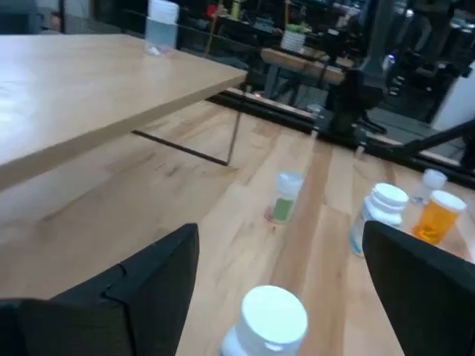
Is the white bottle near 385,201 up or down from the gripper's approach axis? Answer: down
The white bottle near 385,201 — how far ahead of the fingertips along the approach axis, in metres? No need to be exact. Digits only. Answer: 0.23
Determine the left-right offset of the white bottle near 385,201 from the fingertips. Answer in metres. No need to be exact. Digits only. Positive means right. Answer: +0.14
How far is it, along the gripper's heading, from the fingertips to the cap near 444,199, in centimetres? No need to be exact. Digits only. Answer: 30
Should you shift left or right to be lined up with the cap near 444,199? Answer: right
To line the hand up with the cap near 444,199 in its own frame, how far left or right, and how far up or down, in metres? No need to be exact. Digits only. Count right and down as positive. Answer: [+0.25, +0.11]
